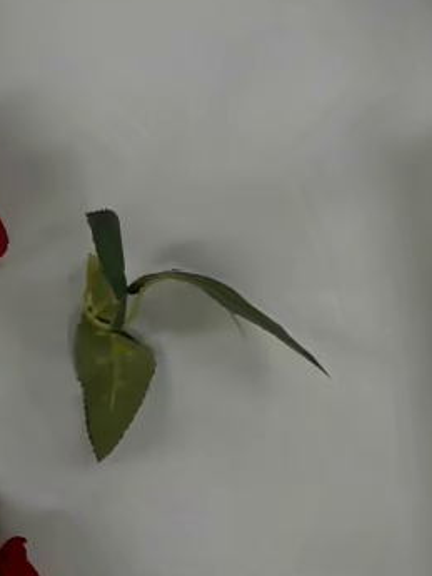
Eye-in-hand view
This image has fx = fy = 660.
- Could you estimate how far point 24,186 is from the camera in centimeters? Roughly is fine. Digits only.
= 24
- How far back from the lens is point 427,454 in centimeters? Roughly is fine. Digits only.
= 24
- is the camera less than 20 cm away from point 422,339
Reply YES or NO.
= NO
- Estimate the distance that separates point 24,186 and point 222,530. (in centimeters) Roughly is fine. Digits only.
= 15
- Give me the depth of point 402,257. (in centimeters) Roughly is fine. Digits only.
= 23
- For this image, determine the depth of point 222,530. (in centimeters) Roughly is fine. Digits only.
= 25
